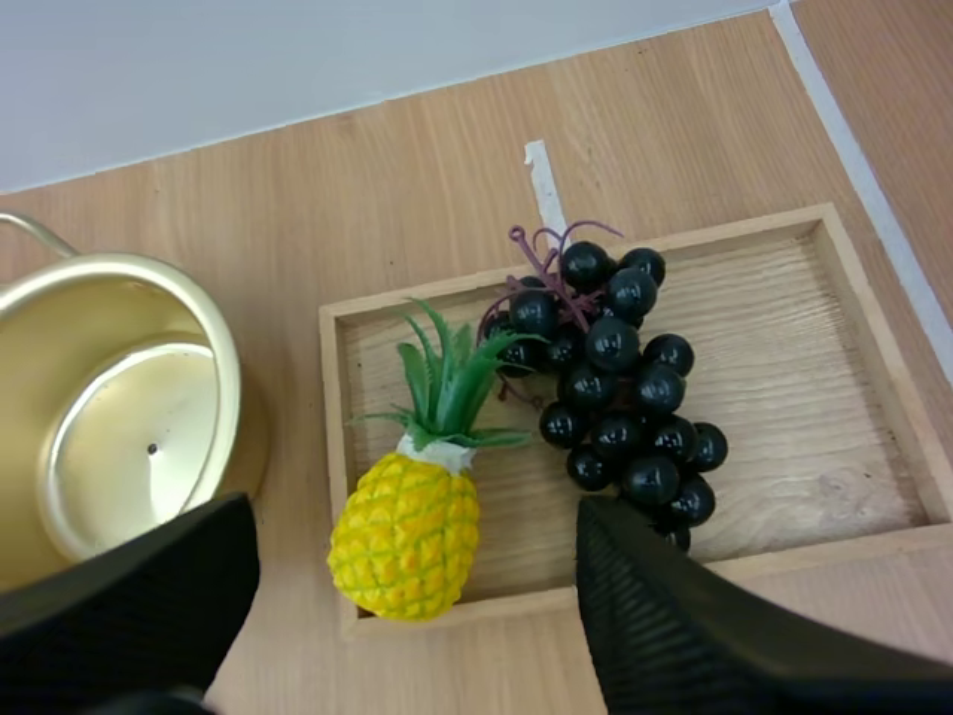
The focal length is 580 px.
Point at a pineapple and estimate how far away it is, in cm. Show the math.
Position in the image: (405, 536)
Edge pixels: (372, 611), (479, 346)
Size in pixels = √((479 − 372)² + (611 − 346)²) = 286 px
Actual size ≈ 10.8 cm
Distance from the camera = focal length × actual size ÷ size in pixels = 580 × 10.8 ÷ 286 = 21.9 cm
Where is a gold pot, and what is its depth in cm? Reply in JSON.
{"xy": [134, 420], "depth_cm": 31.4}
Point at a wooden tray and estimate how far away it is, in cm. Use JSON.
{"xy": [839, 458], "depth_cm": 25.5}
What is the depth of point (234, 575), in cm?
10.6
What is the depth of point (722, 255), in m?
0.29
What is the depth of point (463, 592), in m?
0.26
